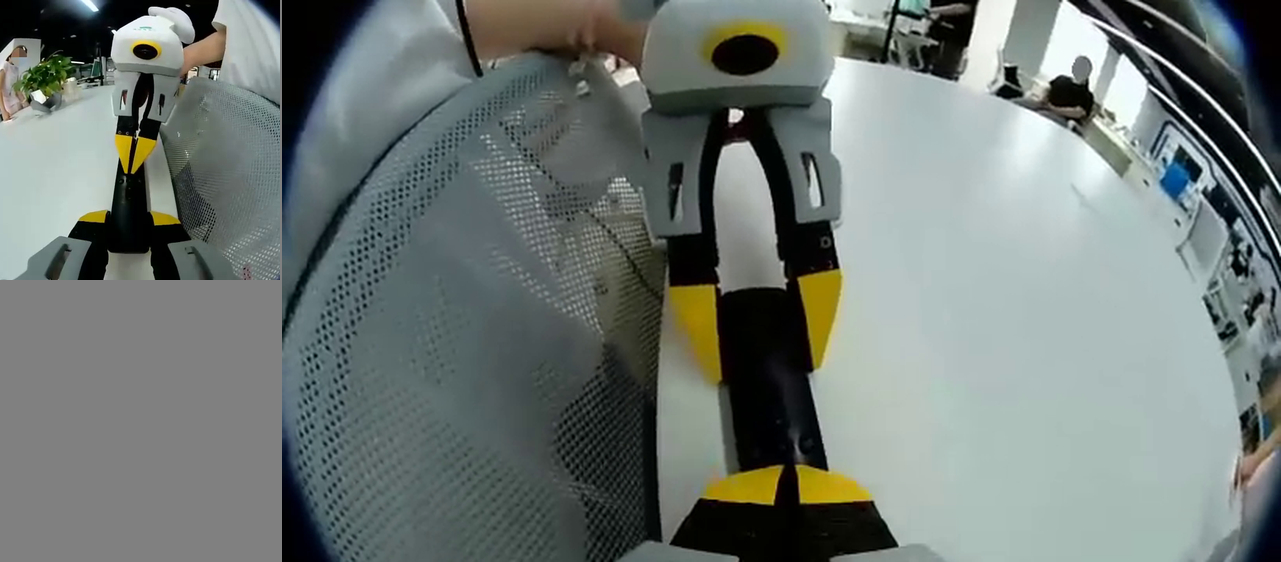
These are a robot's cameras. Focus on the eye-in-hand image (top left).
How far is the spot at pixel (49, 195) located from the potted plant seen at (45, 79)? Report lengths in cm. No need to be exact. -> 59 cm.
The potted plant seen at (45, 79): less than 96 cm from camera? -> Yes.
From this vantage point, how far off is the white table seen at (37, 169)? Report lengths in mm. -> 163 mm.
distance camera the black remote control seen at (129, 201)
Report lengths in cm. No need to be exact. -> 12 cm.
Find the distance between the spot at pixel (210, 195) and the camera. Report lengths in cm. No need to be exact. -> 12 cm.
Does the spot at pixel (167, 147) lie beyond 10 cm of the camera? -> Yes.
